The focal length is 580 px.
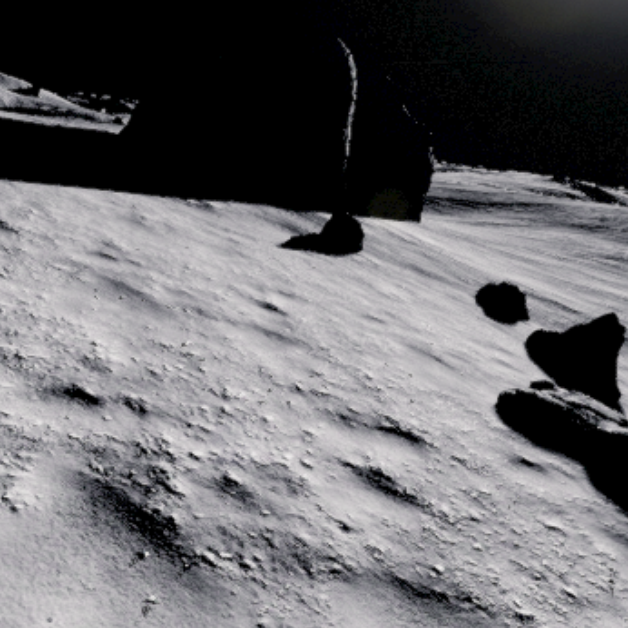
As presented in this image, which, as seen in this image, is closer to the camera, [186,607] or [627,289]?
[186,607]

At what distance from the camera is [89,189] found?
12.3 meters

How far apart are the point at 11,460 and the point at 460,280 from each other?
54.4 feet

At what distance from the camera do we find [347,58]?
919 inches

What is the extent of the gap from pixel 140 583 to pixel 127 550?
0.22m

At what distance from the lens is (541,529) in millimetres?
4545

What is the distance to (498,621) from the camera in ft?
10.9

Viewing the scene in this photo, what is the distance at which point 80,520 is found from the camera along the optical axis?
306 centimetres

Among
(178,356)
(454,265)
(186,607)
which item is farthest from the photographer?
(454,265)

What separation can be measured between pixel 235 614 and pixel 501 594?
1765 mm

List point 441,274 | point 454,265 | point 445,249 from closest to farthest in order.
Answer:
point 441,274, point 454,265, point 445,249

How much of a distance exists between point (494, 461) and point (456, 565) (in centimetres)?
195

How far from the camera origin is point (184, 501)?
137 inches

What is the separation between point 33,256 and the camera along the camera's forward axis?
6.99 meters

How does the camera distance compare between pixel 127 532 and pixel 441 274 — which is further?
pixel 441 274

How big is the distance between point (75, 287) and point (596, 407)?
6552 mm

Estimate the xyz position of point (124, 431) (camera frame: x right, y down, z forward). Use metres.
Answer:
(-1.30, 0.80, 4.00)

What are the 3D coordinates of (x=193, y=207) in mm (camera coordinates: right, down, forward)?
(-2952, -2609, 14292)

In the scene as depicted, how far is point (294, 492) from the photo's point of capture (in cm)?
394

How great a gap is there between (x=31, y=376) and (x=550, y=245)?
1715 inches

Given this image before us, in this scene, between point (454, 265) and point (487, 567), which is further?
point (454, 265)

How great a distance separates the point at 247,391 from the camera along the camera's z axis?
17.3ft

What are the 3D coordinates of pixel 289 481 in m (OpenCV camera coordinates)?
(-0.17, 1.17, 4.05)
